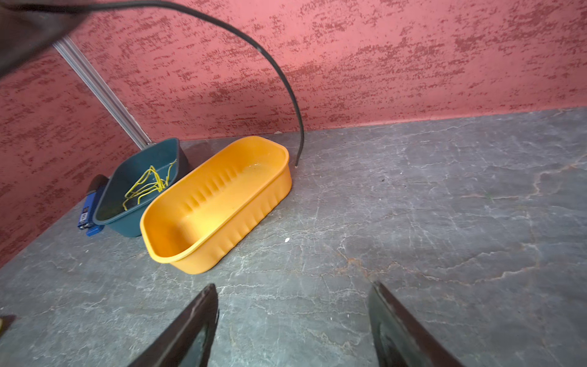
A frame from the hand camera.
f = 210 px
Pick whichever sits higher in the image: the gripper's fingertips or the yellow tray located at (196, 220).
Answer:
the yellow tray located at (196, 220)
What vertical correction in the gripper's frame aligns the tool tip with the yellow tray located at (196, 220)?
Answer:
down by 15.4cm
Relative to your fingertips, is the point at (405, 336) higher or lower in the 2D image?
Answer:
lower
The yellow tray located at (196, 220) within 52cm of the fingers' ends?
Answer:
yes
